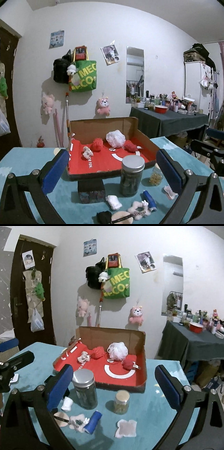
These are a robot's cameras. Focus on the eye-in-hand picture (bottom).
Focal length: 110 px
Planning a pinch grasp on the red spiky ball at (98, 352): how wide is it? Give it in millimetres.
73 millimetres.
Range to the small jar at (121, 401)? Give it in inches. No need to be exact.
9 inches.
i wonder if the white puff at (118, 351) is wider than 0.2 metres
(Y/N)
N.
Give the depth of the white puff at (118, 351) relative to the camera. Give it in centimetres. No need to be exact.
49 centimetres.
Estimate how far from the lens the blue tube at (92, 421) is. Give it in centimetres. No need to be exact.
20 centimetres.
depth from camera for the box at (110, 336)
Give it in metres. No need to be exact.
0.55 metres.
